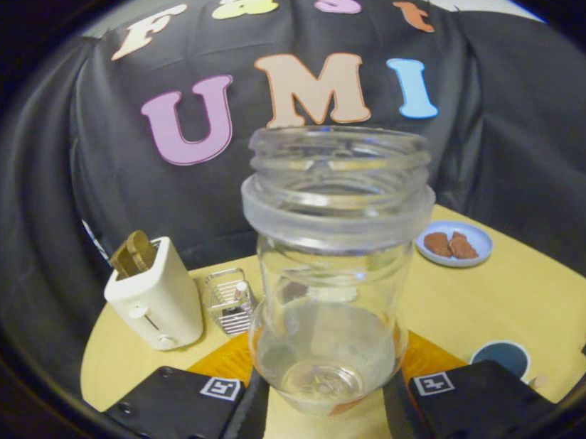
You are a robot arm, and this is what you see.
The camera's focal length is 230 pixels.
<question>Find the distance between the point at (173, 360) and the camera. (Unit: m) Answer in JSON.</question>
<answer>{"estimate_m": 0.294}</answer>
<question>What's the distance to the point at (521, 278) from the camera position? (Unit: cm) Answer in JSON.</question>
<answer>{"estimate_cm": 27.7}</answer>
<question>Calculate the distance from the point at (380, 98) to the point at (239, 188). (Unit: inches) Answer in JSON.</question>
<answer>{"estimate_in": 22.8}</answer>
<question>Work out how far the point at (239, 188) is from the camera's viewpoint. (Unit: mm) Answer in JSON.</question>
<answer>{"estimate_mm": 680}</answer>
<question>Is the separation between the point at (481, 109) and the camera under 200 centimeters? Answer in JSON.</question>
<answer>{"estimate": true}</answer>
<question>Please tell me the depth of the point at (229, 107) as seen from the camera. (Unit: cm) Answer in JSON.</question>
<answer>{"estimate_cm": 59.5}</answer>
